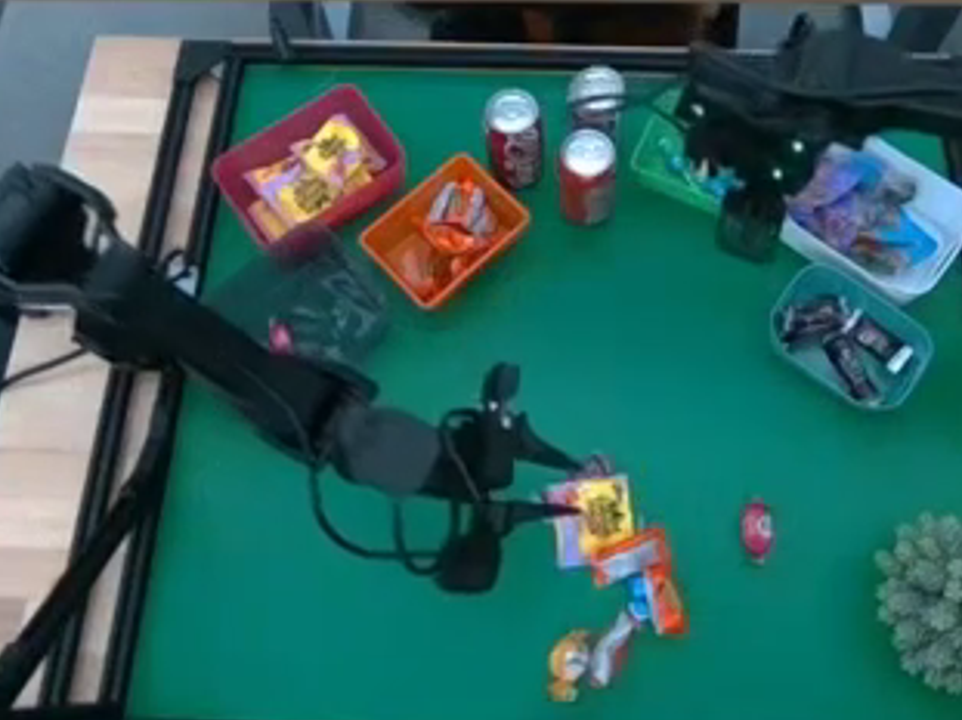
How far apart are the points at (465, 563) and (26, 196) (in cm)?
42.5
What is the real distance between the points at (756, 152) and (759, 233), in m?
0.074
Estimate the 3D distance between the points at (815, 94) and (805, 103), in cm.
1.2
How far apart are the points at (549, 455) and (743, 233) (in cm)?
25.7
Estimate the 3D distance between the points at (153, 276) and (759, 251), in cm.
48.8
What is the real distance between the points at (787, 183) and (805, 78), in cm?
16.0
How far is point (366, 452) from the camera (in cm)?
71.6
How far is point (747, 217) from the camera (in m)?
0.868
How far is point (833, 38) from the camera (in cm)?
73.2
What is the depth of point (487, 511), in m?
0.802
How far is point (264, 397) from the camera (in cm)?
75.6
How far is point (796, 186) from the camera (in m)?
0.876
